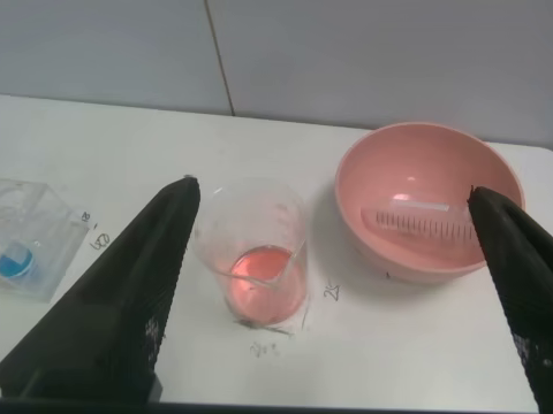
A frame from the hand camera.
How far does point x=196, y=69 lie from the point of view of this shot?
42.7 centimeters
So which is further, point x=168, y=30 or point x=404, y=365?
point x=168, y=30
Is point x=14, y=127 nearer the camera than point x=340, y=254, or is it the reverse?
point x=340, y=254
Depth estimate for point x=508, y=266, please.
9.4 centimeters
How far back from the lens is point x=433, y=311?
30.9 centimeters
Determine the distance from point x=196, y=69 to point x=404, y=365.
36.6 centimeters
